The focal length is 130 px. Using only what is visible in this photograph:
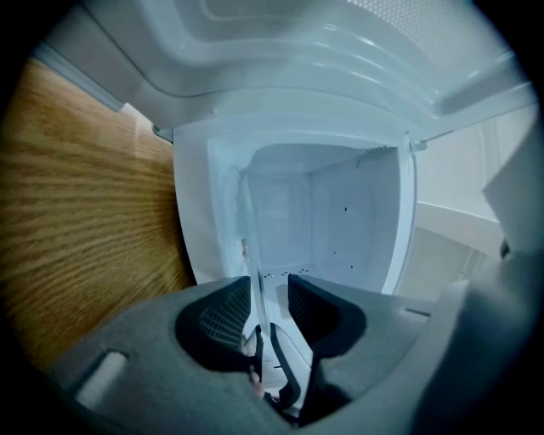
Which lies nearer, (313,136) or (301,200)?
(313,136)

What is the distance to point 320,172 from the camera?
10.90 inches

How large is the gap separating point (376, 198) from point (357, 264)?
123 mm

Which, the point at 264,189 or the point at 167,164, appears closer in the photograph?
the point at 167,164

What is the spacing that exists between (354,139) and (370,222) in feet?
0.392

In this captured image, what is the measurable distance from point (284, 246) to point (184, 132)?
339mm

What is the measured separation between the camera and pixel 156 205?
3.06 inches

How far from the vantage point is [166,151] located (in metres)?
0.085

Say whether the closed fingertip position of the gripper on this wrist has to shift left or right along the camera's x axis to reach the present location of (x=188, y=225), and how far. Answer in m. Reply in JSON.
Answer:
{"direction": "left", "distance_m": 0.066}

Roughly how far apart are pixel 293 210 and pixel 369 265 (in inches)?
8.81

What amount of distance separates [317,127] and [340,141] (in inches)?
1.30

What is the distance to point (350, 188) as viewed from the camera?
7.49 inches

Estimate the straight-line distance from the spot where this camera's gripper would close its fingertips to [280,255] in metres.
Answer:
0.259

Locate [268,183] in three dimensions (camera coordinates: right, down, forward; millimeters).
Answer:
(-8, -83, 322)

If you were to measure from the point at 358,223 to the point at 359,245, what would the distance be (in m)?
0.036

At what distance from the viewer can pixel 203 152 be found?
0.073 meters

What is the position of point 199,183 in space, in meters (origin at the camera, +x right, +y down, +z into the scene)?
(-0.047, -0.021, 0.076)

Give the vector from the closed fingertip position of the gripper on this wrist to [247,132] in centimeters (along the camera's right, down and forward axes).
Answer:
(-2.4, -11.0, -3.2)

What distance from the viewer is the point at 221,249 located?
88 millimetres

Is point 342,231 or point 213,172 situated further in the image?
point 342,231

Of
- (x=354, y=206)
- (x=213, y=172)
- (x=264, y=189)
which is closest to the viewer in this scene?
(x=213, y=172)

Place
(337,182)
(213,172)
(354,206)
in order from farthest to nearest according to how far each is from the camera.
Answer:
(337,182), (354,206), (213,172)

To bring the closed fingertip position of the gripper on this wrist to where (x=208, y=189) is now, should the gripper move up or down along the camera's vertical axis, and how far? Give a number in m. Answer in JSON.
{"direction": "up", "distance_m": 0.071}

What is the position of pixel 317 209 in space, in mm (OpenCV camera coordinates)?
(120, -16, 324)

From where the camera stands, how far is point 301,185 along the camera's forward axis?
0.332 m

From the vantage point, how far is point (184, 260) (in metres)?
0.107

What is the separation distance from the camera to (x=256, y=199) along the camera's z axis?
323 mm
